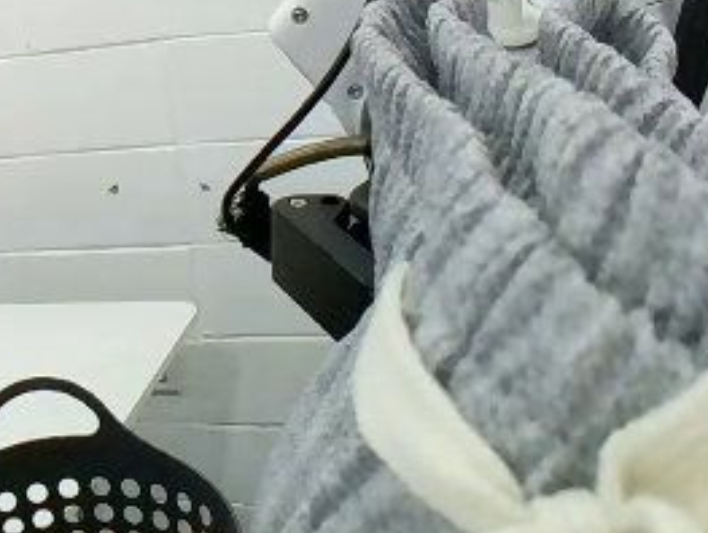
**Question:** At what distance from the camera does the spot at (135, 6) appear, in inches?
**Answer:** 63.7

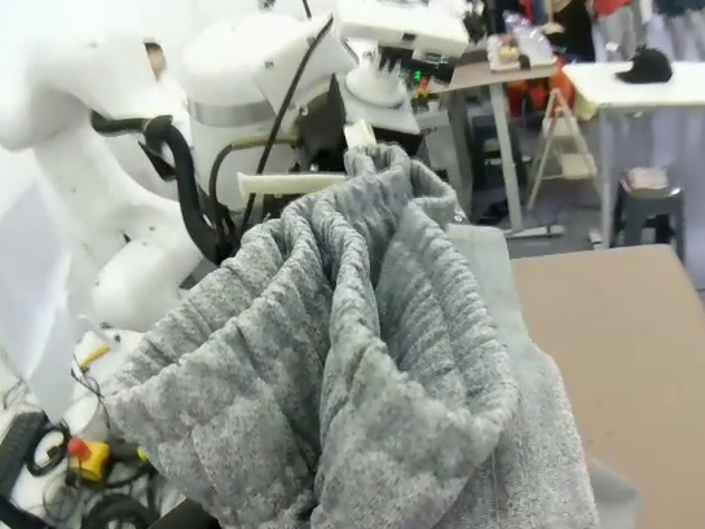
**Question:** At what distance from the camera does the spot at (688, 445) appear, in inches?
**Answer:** 15.8

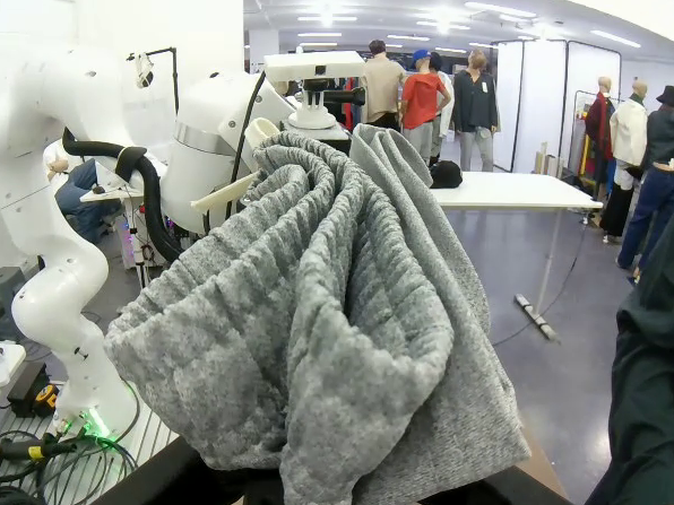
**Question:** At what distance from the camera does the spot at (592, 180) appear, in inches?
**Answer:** 147.7

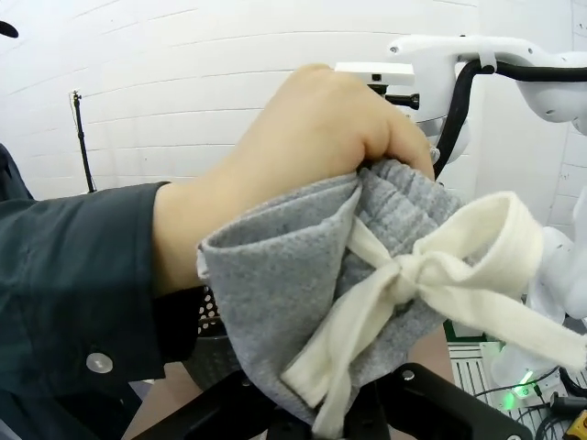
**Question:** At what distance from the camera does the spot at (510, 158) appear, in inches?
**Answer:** 55.7

